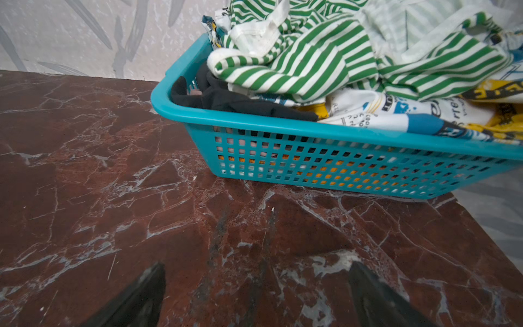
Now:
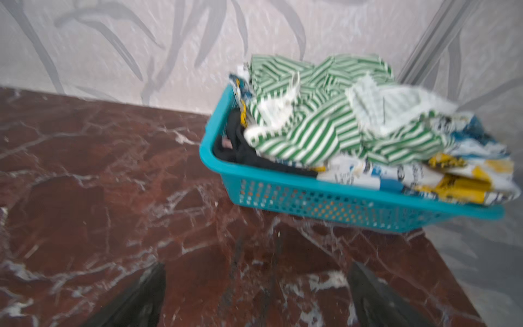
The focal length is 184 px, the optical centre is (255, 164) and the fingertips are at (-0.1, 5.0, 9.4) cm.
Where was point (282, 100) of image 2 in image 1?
[264, 23]
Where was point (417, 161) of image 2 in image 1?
[457, 95]
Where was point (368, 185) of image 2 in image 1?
[391, 126]
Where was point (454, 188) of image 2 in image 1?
[514, 125]
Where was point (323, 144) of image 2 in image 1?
[322, 69]
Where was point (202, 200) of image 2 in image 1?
[177, 174]
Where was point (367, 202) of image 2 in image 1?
[387, 157]
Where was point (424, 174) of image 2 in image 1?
[467, 111]
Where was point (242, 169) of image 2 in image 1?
[209, 113]
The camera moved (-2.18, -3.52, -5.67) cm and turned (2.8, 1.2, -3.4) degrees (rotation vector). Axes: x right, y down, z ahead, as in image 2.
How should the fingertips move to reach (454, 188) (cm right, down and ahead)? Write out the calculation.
Match in image 1: (514, 125)
Lens distortion: small
With the camera's turn undone = (514, 125) rotated by (-2.8, -1.2, 3.4) degrees = (503, 150)
Shift in x = 503 − 454 = 49 px
Pixels from centre = 503 − 255 = 248 px
Depth = (focal length × move right − pixels from centre × move ahead) ÷ shift = (184 × (-2.18) − 248 × (-5.67)) ÷ 49 = (-401.12 − (-1406.16)) ÷ 49 = 1005.04 ÷ 49 = 20.5 cm
Right of the camera = (x − centre x) × depth ÷ focal length = (454 − 255) × 20.5 ÷ 184 = 22.2 cm
Down from the camera = (y − centre y) × depth ÷ focal length = (188 − 164) × 20.5 ÷ 184 = 2.7 cm
Offset = (right, down, depth) − fingertips = (22.2, 2.7, 20.5) − (-0.1, 5.0, 9.4) = (22.3, -2.3, 11.1) cm
Is that point where the fingertips would close? no
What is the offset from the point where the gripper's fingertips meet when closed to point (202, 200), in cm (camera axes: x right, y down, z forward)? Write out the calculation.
Match in image 1: (177, 174)
Lens distortion: small
With the camera's turn undone = (177, 174) rotated by (-2.8, -1.2, 3.4) degrees = (171, 178)
Shift in x = 171 − 202 = -31 px
Pixels from centre = 171 − 255 = -84 px
Depth = (focal length × move right − pixels from centre × move ahead) ÷ shift = (184 × (-2.18) − (-84) × (-5.67)) ÷ (-31) = (-401.12 − 476.28) ÷ (-31) = -877.4 ÷ (-31) = 28.3 cm
Right of the camera ≈ -8.0 cm
Down from the camera ≈ 5.2 cm
Offset = (right, down, depth) − fingertips = (-8.0, 5.2, 28.3) − (-0.1, 5.0, 9.4) = (-7.9, 0.2, 18.9) cm
Is that point where the fingertips would close? no
